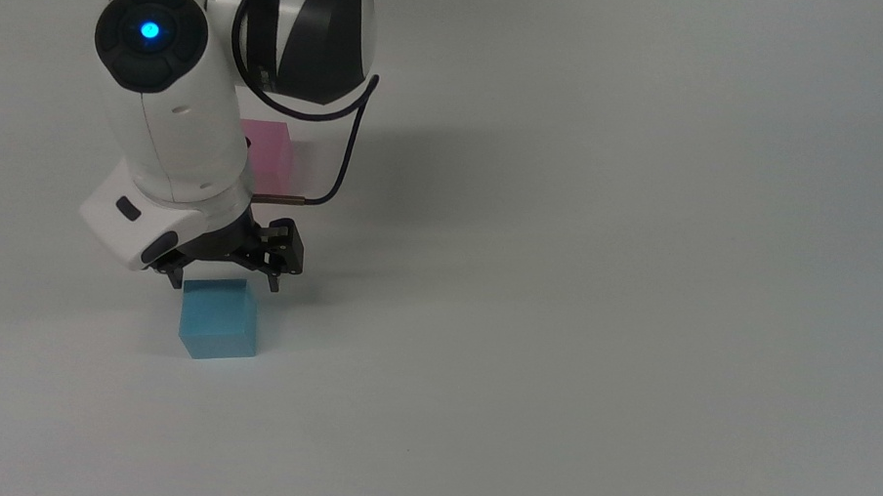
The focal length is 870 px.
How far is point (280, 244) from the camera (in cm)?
75.5
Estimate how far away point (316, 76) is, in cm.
61.3
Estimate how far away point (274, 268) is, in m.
0.800
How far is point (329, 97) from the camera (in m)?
0.642
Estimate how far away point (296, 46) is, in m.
0.600
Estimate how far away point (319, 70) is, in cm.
61.1
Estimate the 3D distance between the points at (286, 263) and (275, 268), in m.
0.018
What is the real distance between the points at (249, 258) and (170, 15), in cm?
27.5
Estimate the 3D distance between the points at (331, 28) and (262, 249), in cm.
25.5
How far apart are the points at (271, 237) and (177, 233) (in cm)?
12.2
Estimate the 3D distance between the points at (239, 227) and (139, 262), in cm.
9.6
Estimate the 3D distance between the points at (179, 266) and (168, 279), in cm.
5.4
